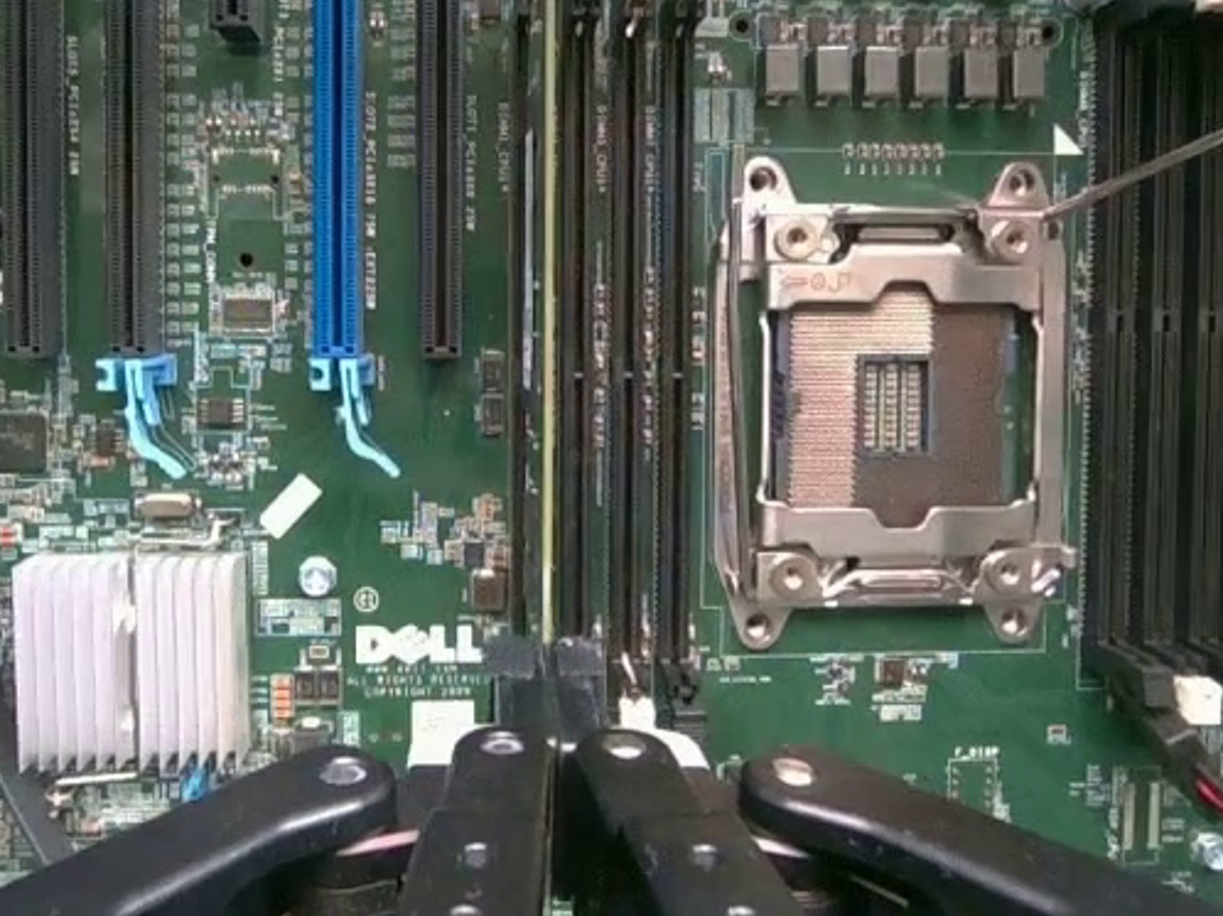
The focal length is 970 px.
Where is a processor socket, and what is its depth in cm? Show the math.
Position in the image: (890, 403)
Opposite edges: (889, 209), (896, 605)
Apparent size = √((896 - 889)² + (605 - 209)²) = 396 px
Real size ≈ 8.3 cm
Depth = focal length × real size / apparent size = 970 × 8.3 / 396 = 20.3 cm
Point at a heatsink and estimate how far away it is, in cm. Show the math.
Position in the image: (131, 644)
Opposite edges: (16, 663), (247, 659)
Apparent size = √((247 - 16)² + (663 - 659)²) = 231 px
Real size ≈ 4.5 cm
Depth = focal length × real size / apparent size = 970 × 4.5 / 231 = 18.9 cm
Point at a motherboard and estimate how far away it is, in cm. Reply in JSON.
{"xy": [524, 165], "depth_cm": 19.9}
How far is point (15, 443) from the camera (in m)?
0.20
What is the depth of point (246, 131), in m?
0.20
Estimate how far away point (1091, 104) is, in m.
0.21
